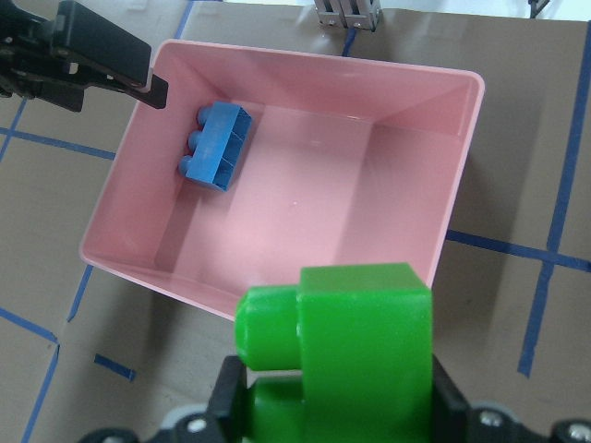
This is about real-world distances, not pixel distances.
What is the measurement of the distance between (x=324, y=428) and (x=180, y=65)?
433 mm

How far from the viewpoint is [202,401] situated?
44.9cm

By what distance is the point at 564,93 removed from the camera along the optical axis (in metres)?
0.41

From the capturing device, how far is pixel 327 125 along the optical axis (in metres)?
0.47

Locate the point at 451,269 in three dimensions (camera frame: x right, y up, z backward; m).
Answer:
(0.144, -0.044, -0.402)

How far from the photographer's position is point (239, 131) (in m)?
0.49

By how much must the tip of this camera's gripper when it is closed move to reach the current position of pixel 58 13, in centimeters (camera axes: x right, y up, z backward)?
(-15.9, 18.6, -10.3)

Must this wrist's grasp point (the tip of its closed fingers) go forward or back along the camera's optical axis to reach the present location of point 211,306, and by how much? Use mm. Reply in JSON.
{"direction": "forward", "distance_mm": 198}

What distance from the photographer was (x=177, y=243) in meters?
0.50

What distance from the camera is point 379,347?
127mm

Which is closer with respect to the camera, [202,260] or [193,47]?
[193,47]

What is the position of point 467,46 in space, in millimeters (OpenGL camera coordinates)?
(178, 183, -449)

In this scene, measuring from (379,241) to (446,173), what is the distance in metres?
0.09

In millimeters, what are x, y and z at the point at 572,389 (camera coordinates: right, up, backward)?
(226, -138, -350)

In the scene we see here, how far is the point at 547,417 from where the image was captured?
35.1cm

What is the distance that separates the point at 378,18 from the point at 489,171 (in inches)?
8.52

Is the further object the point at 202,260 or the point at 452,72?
the point at 202,260

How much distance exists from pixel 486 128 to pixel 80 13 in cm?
35.9

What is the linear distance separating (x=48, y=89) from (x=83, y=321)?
313 mm

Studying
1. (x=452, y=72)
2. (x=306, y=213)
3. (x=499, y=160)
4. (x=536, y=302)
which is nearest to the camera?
(x=452, y=72)

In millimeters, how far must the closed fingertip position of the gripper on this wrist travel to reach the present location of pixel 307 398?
31

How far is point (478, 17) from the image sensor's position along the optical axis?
45.3 cm

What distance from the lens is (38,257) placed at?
0.57 metres

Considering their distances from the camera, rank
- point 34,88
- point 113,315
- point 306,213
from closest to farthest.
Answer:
point 34,88
point 306,213
point 113,315

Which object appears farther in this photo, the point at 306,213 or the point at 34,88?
the point at 306,213

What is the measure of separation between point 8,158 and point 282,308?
666 mm

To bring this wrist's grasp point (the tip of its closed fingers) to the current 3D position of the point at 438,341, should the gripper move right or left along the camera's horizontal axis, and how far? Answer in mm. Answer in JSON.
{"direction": "right", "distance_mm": 116}
